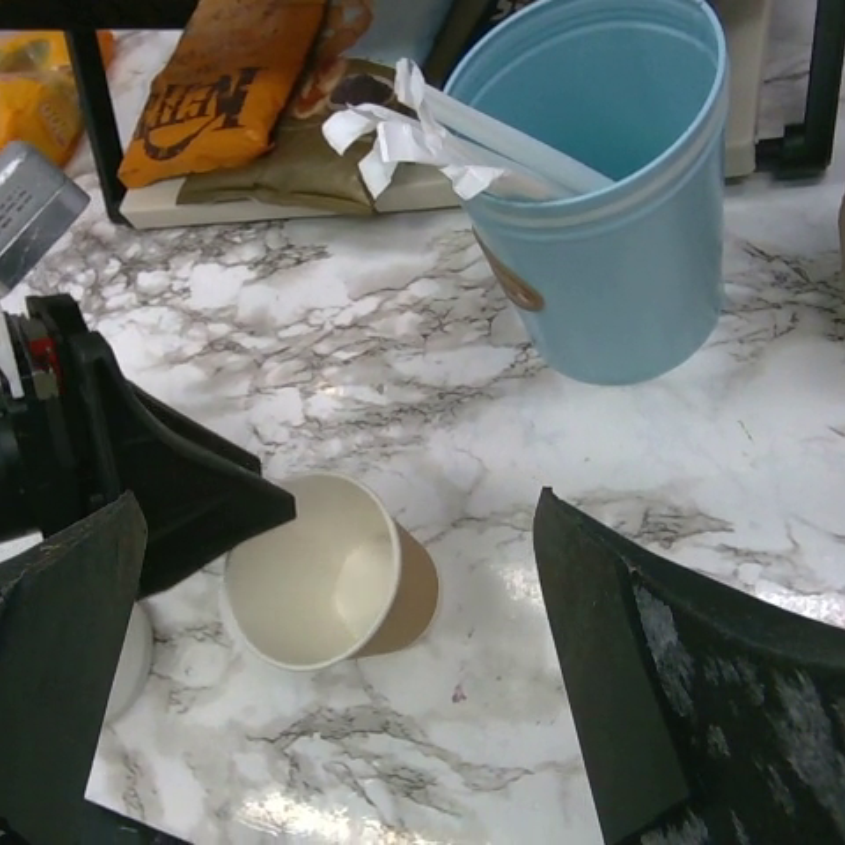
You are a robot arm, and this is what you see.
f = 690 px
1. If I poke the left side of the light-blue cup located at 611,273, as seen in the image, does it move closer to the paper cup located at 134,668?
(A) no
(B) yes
(A)
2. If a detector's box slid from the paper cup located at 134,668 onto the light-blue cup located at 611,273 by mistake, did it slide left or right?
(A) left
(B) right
(B)
